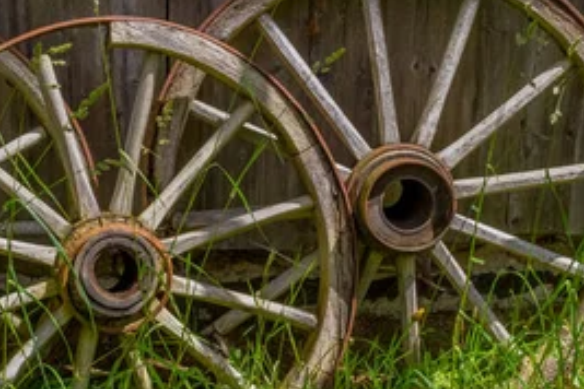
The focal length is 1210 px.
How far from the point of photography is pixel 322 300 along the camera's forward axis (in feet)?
9.46

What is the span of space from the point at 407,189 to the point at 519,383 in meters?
0.62

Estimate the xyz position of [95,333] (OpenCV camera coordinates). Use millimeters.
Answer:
(-427, 303, 2601)

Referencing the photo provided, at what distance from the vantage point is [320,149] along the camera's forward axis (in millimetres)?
2875

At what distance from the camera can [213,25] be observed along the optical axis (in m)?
3.03

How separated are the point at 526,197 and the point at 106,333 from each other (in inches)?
53.0

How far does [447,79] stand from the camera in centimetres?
319

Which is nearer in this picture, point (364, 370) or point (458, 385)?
point (458, 385)

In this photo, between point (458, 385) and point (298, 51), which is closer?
point (458, 385)

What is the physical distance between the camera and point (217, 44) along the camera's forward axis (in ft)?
9.28

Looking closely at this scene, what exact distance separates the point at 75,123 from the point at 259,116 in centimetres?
44

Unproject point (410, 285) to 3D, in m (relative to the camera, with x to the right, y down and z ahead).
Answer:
(0.30, 0.23, 3.11)

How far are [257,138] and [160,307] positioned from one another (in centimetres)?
64

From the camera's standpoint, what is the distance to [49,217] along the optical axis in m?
2.72

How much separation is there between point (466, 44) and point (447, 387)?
1019mm

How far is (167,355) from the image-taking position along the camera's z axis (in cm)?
284

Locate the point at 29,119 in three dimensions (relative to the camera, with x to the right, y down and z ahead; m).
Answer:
(-0.68, -0.20, 3.08)

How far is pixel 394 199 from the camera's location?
3.33 metres

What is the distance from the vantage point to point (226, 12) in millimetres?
3033

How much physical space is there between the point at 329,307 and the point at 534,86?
84cm
